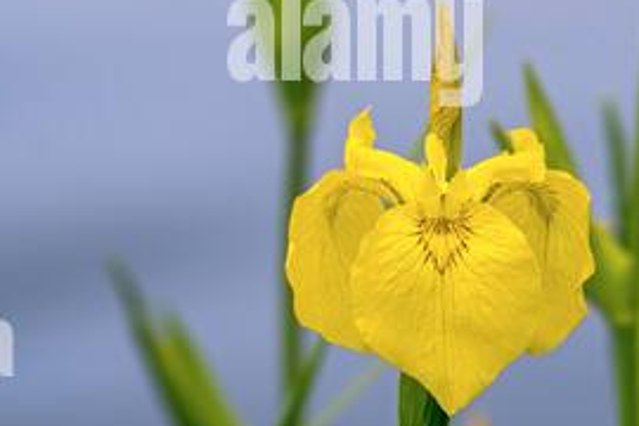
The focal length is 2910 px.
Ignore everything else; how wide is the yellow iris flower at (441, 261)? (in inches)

Best guess: 3.0 in.

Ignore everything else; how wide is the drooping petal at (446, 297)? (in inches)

Best guess: 1.9 in.

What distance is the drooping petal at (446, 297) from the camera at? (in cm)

Roughly 71.3 cm from the viewpoint.

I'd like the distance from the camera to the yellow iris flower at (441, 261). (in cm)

Maybe 71.5 cm.

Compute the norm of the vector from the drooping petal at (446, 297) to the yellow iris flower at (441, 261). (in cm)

Around 0.9 cm.

